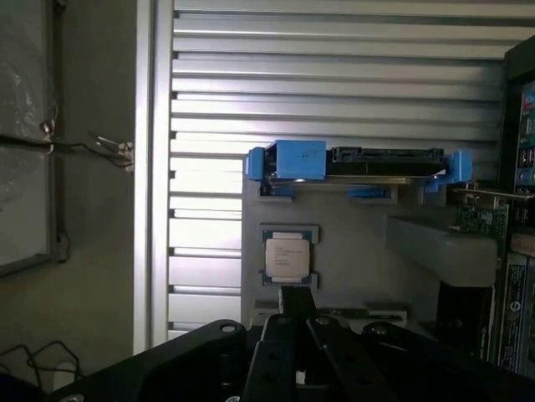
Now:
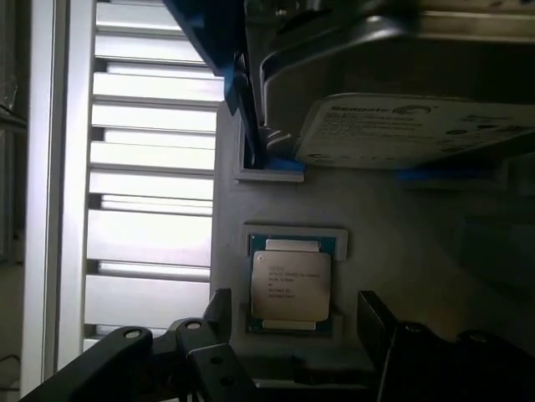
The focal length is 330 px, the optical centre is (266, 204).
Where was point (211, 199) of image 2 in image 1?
[240, 210]
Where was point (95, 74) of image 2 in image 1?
[171, 141]
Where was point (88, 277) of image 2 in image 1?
[170, 258]
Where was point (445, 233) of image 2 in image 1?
[375, 226]
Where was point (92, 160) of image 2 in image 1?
[171, 190]
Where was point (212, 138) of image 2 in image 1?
[240, 175]
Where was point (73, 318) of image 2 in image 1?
[161, 282]
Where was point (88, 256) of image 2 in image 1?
[169, 245]
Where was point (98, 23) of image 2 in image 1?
[171, 110]
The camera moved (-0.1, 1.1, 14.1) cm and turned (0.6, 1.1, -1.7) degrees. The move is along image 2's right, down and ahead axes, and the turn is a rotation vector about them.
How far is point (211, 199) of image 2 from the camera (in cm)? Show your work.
In image 1: (240, 210)
Lens distortion: small
With the camera's turn undone = (240, 210) rotated by (-0.6, -1.1, 1.7) degrees = (233, 213)
Disparity in x = 233 - 211 = 22 px
Pixels from centre = 233 - 266 = -33 px
Depth = (focal length * move right - pixels from centre * move ahead) / disparity = (330 * (-0.1) - (-33) * 14.1) / 22 = (-33 - (-465.3)) / 22 = 432.3 / 22 = 19.7 cm
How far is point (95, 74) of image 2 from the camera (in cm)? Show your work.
In image 1: (171, 141)
Lens distortion: small
With the camera's turn undone = (171, 141) rotated by (-0.6, -1.1, 1.7) degrees = (166, 141)
Disparity in x = 166 - 95 = 71 px
Pixels from centre = 166 - 266 = -100 px
Depth = (focal length * move right - pixels from centre * move ahead) / disparity = (330 * (-0.1) - (-100) * 14.1) / 71 = (-33 - (-1410)) / 71 = 1377 / 71 = 19.4 cm
